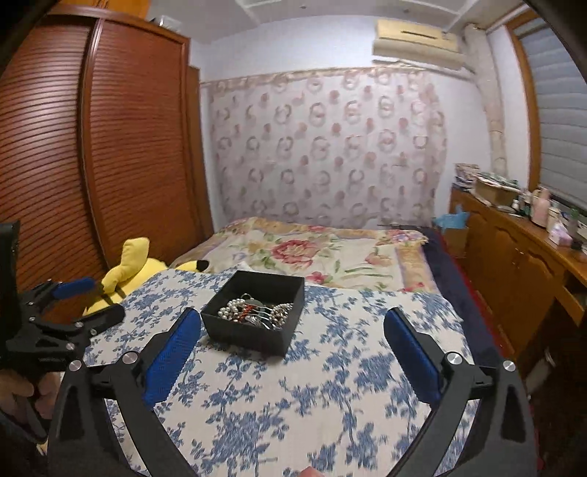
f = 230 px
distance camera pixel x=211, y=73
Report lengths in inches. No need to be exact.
71 in
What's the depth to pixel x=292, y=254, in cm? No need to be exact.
120 cm
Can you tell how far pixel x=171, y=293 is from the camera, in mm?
442 mm
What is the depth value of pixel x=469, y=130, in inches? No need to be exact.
57 in
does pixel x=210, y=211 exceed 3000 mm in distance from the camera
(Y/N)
N
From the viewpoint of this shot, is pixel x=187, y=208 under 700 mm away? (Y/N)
N
